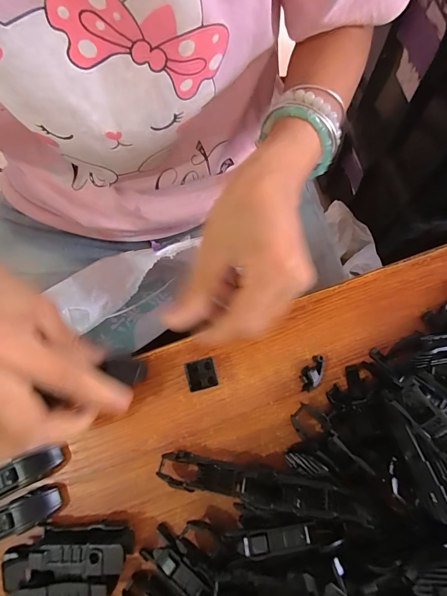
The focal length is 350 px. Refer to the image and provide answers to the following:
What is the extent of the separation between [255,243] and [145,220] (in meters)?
0.21

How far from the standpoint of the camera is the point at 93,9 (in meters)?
0.19

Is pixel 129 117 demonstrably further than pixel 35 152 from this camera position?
No

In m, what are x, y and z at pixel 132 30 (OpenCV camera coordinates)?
(-0.050, -0.149, 0.195)

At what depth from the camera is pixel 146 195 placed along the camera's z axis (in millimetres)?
339

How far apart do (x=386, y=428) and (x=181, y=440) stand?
0.433ft

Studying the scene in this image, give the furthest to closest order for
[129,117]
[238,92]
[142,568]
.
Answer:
[238,92], [129,117], [142,568]

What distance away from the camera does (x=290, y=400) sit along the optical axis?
24.1 cm

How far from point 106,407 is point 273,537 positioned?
0.12 m

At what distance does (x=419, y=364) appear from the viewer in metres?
0.21

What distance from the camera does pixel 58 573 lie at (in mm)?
205

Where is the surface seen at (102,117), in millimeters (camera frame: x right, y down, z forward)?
(-83, -125, 245)

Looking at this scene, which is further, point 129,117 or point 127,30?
point 129,117

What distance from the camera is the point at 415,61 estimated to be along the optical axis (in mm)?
472

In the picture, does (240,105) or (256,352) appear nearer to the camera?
(256,352)

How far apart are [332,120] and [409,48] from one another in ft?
1.24

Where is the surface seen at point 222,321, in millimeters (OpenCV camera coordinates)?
(1, 13, 199)

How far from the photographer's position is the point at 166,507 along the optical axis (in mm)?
230

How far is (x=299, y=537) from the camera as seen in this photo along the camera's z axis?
0.19 metres

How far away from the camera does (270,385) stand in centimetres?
24.4

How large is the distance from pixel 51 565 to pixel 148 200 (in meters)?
0.28

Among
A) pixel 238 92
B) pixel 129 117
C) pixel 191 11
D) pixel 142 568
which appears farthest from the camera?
pixel 238 92
